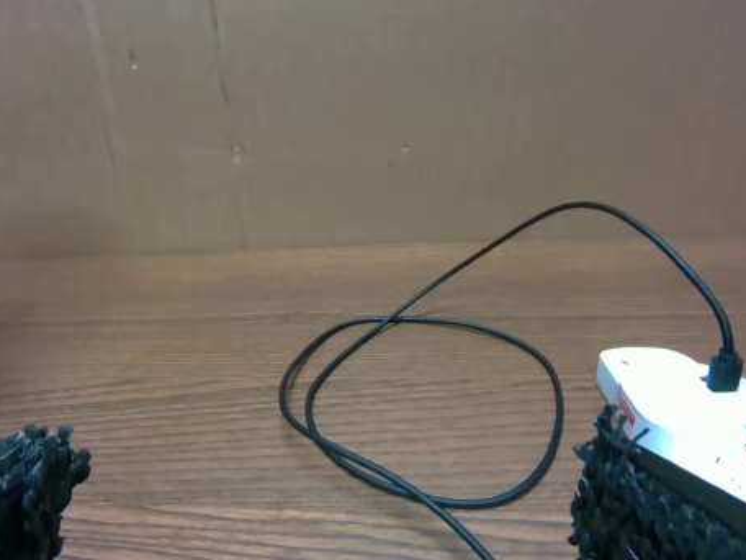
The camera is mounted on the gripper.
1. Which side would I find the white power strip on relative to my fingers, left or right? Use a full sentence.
For alignment with the white power strip, the direction of travel is right.
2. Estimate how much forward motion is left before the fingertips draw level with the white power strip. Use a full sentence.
The white power strip lies ahead of the gripper tips, along the gripper axis, by 0.14 m.
